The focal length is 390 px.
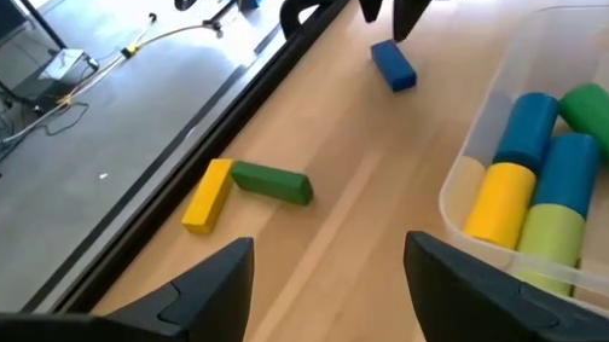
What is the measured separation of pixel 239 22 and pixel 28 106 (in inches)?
63.69

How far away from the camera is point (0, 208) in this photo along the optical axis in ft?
6.711

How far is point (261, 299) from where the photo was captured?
0.285m

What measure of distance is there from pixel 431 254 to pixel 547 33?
0.950 ft

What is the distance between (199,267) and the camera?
7.8cm

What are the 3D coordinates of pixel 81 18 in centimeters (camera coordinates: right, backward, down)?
(-214.1, -364.6, -146.2)

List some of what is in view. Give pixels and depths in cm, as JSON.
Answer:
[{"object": "yellow block", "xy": [207, 195], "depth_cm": 35.1}, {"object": "green block", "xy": [271, 183], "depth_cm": 33.2}]

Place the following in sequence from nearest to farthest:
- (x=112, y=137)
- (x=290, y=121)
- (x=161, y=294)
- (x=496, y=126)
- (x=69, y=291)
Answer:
(x=161, y=294)
(x=496, y=126)
(x=69, y=291)
(x=290, y=121)
(x=112, y=137)

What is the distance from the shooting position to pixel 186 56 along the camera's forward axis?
103.66 inches

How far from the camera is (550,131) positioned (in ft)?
0.925

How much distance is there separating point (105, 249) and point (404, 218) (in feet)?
0.844

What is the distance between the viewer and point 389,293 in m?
0.262

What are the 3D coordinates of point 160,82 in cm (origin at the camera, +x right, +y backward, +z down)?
(-93.3, -248.3, -56.8)

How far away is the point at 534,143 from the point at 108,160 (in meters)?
2.158

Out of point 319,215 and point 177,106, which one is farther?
point 177,106

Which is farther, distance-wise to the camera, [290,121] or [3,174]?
[3,174]

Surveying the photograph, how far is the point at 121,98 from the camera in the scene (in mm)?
2491

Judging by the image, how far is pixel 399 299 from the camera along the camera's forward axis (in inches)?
10.12
